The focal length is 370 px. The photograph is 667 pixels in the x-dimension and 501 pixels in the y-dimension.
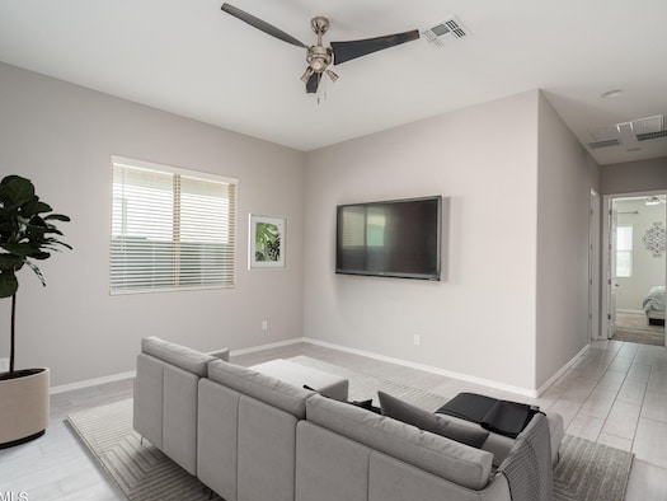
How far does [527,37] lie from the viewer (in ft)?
8.91

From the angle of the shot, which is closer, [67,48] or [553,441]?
[553,441]

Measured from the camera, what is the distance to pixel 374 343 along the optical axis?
495 cm

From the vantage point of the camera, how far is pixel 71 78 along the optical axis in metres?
3.60

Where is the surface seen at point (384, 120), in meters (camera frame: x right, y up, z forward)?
(0.62, 1.58, 4.53)

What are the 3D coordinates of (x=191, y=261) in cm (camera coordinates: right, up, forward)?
(-175, -13, 464)

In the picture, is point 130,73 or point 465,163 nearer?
point 130,73

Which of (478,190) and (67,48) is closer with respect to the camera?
(67,48)

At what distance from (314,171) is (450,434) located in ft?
15.7

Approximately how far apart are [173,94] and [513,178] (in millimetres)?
3586

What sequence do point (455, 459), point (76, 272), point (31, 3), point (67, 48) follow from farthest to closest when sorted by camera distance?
point (76, 272) → point (67, 48) → point (31, 3) → point (455, 459)

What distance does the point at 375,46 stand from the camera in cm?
238

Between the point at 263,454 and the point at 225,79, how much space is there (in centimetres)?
319

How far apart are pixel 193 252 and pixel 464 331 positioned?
334 cm

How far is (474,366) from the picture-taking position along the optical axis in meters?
3.98

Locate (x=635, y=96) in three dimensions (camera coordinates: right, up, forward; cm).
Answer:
(299, 152, 361)

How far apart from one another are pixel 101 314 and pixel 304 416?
3201mm

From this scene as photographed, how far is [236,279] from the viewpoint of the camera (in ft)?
16.6

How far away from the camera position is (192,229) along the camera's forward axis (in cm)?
466

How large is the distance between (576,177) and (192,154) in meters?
4.89

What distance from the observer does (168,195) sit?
4438 mm

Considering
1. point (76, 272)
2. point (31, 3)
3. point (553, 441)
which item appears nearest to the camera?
point (553, 441)

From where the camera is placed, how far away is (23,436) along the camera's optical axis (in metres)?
2.67
